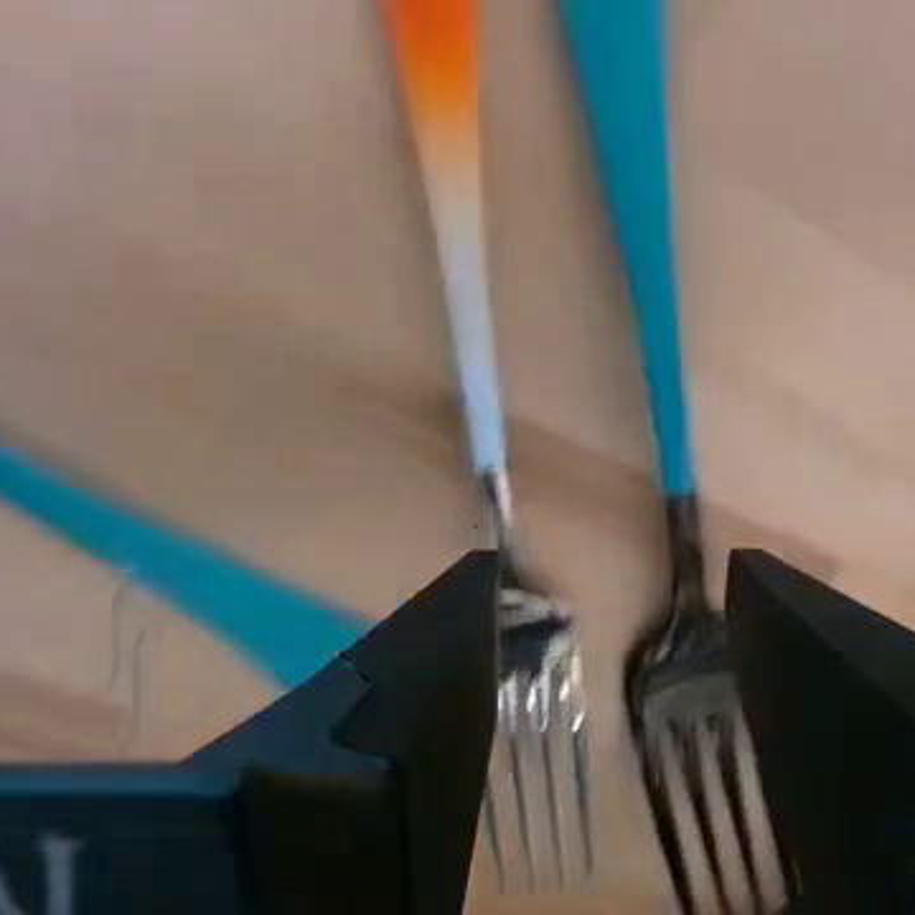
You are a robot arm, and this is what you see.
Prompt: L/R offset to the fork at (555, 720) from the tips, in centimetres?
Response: 1.1 centimetres to the left.

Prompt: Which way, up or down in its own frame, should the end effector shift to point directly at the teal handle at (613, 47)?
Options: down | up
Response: up

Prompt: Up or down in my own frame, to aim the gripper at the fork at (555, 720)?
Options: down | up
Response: down

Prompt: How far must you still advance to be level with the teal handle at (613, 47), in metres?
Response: 0.019 metres.

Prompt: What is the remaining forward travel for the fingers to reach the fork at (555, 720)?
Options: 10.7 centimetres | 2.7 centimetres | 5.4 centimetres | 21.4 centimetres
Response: 2.7 centimetres

